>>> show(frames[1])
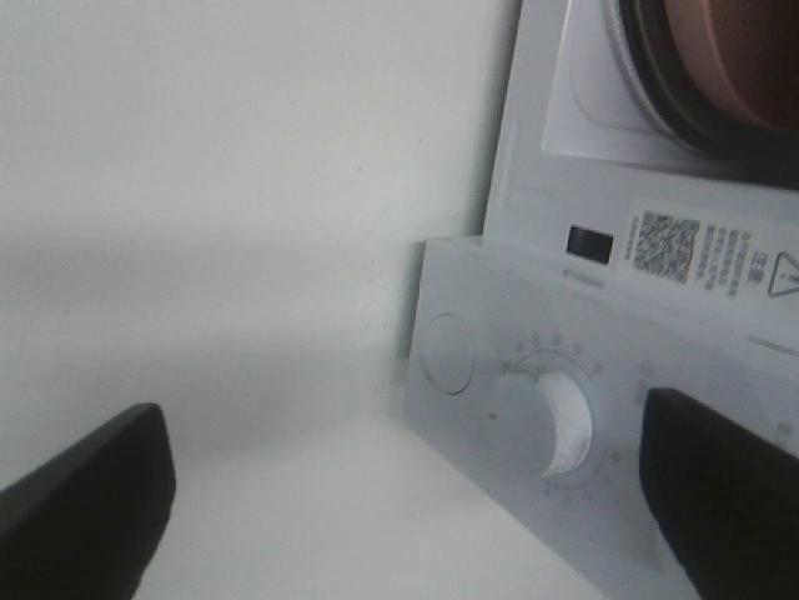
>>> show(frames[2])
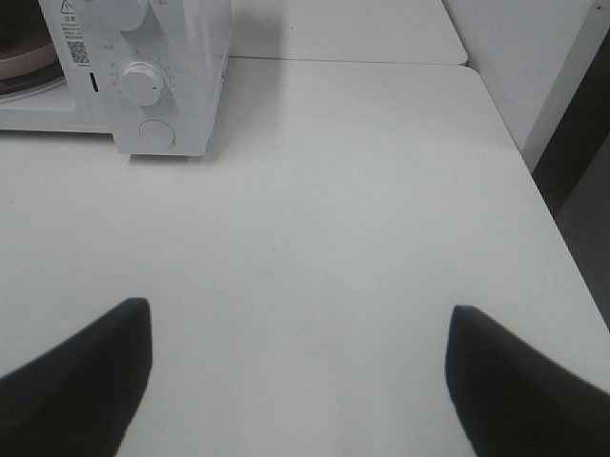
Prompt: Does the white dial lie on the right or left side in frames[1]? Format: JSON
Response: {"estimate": "right"}

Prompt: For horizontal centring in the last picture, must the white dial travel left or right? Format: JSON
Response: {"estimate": "right"}

